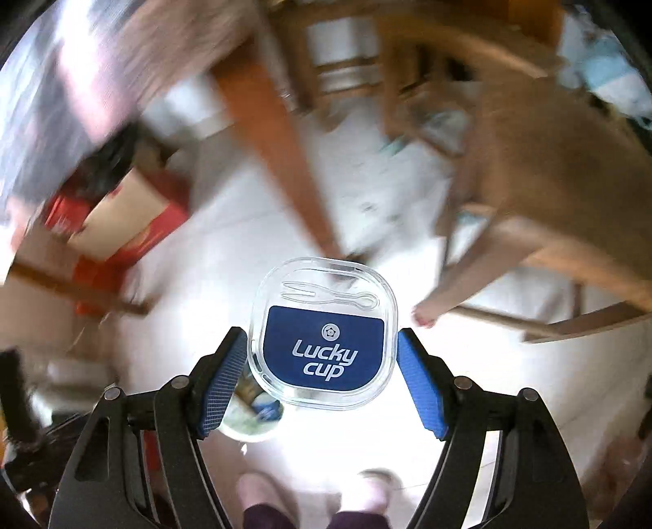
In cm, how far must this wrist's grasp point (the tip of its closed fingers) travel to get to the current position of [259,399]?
37.2

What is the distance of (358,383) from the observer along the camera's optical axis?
10.2 centimetres

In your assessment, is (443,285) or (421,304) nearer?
(443,285)

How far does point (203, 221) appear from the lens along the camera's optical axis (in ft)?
2.42

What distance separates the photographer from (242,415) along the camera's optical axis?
15.30 inches

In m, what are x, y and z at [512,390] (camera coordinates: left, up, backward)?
(-0.469, -0.294, -0.416)

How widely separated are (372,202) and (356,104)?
18.27 inches

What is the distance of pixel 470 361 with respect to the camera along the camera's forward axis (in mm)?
466

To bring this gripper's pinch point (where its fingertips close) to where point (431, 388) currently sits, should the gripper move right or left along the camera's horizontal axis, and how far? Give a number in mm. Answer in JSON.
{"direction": "right", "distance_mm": 36}

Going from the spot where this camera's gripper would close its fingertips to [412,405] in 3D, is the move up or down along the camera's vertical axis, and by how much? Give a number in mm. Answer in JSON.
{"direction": "down", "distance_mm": 264}

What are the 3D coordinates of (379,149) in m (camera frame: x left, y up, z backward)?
(-0.189, 0.372, -0.699)

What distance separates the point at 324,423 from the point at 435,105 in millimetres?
890

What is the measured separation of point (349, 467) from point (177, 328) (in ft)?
1.95

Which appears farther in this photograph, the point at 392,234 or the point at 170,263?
the point at 170,263

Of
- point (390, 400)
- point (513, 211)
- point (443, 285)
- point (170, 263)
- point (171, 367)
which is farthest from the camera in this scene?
point (170, 263)

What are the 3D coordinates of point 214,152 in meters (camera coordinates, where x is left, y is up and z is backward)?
(0.407, 0.458, -0.847)

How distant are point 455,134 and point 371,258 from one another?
0.52 metres

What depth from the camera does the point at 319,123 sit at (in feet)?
2.57

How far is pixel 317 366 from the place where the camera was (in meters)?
0.10

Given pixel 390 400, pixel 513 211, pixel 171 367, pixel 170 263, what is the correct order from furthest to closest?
1. pixel 170 263
2. pixel 171 367
3. pixel 390 400
4. pixel 513 211

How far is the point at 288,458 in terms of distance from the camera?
474 millimetres

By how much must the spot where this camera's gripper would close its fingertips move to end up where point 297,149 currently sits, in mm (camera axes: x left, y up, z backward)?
(22, 153, -95)

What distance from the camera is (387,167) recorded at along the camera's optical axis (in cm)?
67.1

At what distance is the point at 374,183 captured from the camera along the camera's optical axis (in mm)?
662

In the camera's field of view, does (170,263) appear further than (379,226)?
Yes

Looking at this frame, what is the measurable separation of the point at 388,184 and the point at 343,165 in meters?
0.15

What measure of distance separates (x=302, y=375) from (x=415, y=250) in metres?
0.54
